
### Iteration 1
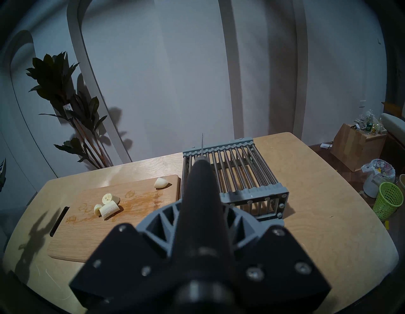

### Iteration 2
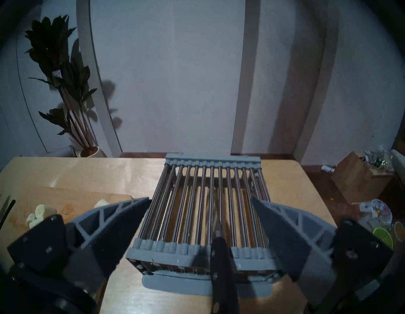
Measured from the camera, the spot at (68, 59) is 3.4 ft away.
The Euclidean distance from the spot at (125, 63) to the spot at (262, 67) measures 4.0 ft.
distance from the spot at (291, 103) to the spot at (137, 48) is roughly 5.0 ft
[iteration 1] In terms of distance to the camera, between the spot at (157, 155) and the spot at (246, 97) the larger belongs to the spot at (157, 155).
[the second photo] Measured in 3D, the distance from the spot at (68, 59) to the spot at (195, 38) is 3.6 ft.
